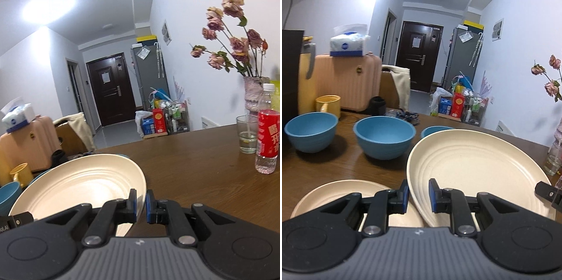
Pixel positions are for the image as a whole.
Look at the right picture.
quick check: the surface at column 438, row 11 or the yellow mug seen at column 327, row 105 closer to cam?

The yellow mug seen at column 327, row 105

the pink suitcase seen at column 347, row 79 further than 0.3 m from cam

Yes

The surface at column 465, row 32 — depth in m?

2.51 m

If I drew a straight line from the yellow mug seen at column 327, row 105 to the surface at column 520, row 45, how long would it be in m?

1.76 m

